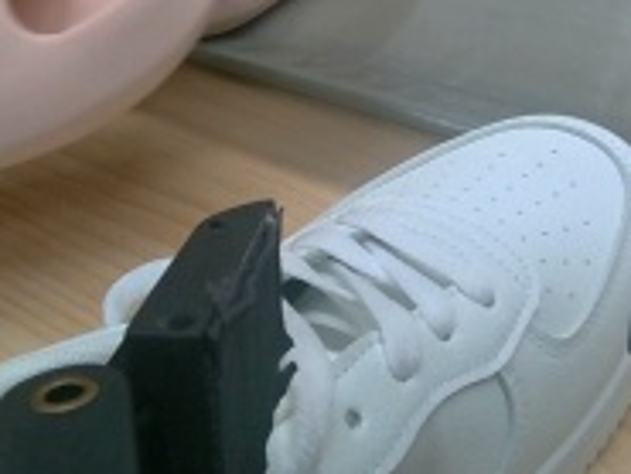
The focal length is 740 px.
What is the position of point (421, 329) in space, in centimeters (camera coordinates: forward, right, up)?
(15.0, 2.2, -1.9)

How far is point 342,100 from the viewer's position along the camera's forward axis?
33.0cm

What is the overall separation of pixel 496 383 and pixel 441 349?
16 mm

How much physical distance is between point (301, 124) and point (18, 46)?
0.123 m

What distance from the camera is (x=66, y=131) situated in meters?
0.261

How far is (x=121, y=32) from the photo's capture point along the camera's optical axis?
0.821 feet

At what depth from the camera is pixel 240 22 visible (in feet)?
1.235

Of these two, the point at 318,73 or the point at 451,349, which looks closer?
the point at 451,349

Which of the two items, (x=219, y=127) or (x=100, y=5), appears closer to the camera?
(x=100, y=5)

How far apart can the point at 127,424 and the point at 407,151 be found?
251mm

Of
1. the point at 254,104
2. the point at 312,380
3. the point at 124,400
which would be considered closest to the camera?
the point at 124,400

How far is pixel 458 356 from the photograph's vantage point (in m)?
0.151

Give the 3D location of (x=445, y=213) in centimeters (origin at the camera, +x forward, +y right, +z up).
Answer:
(19.1, 3.4, 0.6)

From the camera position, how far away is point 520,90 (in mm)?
315

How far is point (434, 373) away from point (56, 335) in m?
0.169

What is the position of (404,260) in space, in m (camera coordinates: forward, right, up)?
(0.172, 0.021, -0.006)

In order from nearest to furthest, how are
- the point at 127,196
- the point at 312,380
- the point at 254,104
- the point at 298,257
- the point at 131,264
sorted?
1. the point at 312,380
2. the point at 298,257
3. the point at 131,264
4. the point at 127,196
5. the point at 254,104

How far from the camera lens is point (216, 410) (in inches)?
2.87

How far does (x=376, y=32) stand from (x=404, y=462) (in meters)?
0.269

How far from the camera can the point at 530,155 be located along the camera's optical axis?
210mm

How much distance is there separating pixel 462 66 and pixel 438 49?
0.75 inches

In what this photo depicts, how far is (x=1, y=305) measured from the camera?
286 millimetres
